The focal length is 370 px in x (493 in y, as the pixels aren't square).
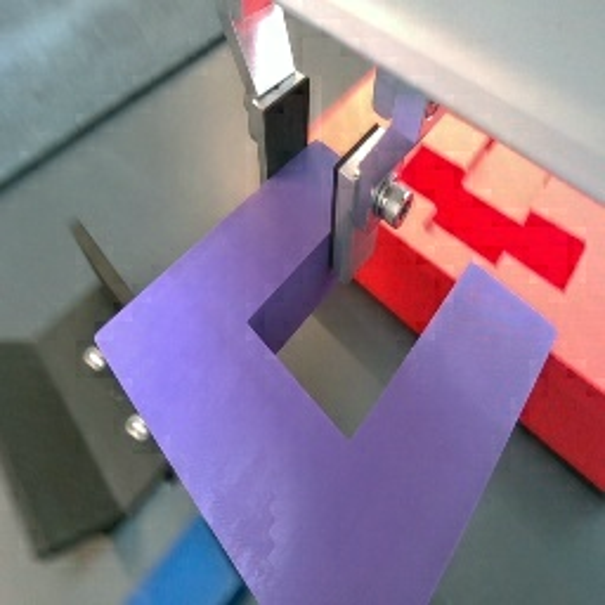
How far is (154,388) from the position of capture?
0.346ft

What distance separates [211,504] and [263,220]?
76 millimetres

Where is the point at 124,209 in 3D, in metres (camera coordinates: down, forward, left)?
(-0.058, 0.306, 0.143)

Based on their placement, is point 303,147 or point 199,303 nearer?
point 199,303

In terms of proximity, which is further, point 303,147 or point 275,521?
point 303,147

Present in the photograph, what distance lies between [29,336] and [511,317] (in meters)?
0.288

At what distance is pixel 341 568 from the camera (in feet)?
0.276

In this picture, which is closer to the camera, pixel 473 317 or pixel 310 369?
pixel 473 317

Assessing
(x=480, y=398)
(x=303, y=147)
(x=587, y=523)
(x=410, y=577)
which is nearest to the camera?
(x=410, y=577)

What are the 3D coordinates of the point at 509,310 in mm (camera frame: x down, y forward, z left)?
(2, 118, -69)

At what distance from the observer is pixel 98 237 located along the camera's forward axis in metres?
0.292

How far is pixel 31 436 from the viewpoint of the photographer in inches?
7.61

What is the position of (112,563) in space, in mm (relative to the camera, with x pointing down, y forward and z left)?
(101, 188, 95)

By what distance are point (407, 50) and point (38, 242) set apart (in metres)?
0.318

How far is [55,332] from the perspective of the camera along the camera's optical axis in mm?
246

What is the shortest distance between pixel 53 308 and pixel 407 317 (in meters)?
0.248

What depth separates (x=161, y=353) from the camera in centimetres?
11.0

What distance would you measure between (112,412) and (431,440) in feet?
0.626

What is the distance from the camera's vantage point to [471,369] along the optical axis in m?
0.107

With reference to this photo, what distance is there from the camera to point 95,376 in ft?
0.754

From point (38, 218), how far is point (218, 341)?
279mm

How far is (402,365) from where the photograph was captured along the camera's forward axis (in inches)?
4.24

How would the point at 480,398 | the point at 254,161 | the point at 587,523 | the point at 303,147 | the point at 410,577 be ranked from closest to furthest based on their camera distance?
the point at 410,577, the point at 480,398, the point at 303,147, the point at 587,523, the point at 254,161
